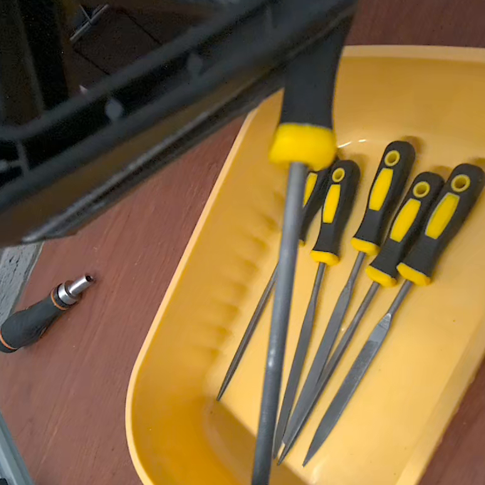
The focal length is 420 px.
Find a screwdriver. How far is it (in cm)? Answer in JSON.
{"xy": [463, 188], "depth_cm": 21.2}
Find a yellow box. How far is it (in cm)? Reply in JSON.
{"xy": [467, 103], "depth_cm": 20.0}
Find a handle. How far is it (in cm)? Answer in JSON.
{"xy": [396, 163], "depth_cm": 23.6}
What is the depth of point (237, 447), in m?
0.273
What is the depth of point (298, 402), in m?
0.254
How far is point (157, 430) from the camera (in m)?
0.261
